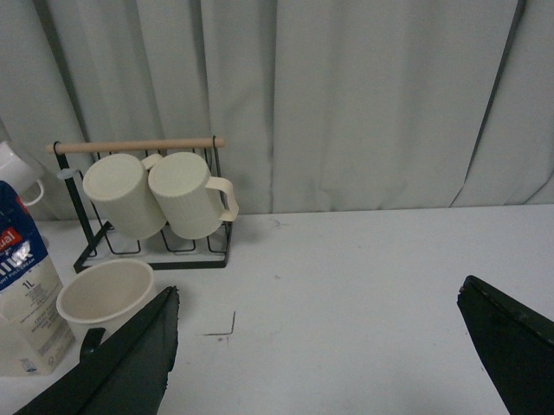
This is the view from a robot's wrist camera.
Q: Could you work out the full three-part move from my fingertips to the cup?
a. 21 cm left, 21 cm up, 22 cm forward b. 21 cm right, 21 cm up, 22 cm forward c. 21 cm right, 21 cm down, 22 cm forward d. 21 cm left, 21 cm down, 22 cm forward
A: d.
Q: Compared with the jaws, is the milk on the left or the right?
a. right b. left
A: b.
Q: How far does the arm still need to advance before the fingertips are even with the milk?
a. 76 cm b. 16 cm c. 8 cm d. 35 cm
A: b.
